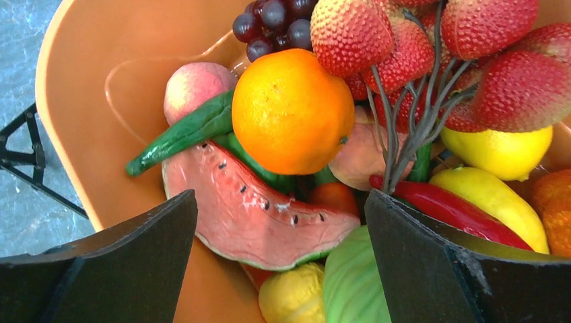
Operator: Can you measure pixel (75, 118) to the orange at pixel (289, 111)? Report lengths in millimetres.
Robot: Roughly 134mm.
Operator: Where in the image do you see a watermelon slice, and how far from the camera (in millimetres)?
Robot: (256, 215), 198mm
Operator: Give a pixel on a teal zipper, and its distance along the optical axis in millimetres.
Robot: Not found.
